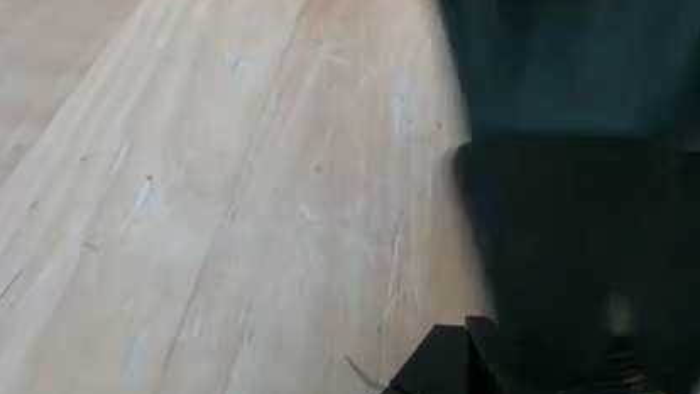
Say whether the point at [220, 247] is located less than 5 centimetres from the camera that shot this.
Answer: no
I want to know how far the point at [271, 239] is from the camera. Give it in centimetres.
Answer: The camera is 10.7 centimetres from the point at [271, 239].
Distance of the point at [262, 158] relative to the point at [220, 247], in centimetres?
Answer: It comes to 2.4 centimetres.
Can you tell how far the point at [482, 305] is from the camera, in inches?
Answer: It's roughly 3.8 inches from the lens.
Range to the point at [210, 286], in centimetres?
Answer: It's roughly 10.0 centimetres from the lens.
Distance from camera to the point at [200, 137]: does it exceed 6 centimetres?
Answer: yes
